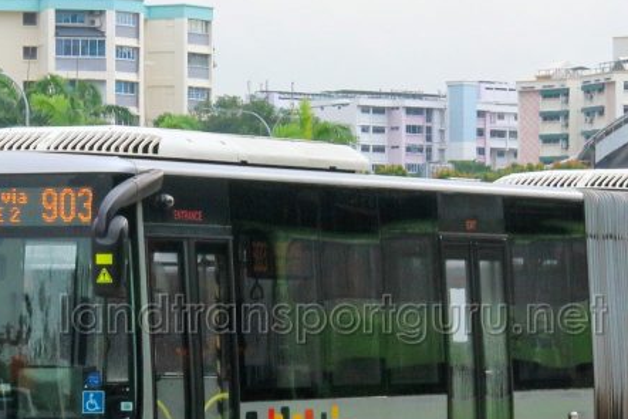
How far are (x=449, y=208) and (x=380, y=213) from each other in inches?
43.4

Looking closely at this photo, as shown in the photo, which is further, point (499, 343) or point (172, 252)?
point (499, 343)

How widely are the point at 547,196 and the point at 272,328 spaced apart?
484 centimetres

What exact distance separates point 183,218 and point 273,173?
1399 millimetres

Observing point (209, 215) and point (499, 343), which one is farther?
point (499, 343)

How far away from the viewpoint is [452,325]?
822 inches

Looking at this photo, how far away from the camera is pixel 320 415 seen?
749 inches

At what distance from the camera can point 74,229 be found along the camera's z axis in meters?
17.2

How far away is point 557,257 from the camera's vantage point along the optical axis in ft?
74.3

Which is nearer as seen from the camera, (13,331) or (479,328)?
(13,331)

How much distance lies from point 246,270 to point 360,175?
211 centimetres

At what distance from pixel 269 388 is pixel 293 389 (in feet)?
1.13

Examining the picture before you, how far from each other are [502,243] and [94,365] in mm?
5755

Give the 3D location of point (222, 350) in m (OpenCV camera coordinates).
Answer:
(-0.66, 1.01, 17.99)

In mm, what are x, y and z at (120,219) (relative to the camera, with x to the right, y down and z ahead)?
(-1305, 67, 16961)

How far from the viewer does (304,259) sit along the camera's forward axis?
752 inches

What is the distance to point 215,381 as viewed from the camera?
17861mm

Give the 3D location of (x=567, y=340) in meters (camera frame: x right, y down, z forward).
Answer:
(2.28, 1.17, 22.56)

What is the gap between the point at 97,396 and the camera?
1699cm

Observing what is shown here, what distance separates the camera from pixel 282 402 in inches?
732

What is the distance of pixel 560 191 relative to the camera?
22.9m
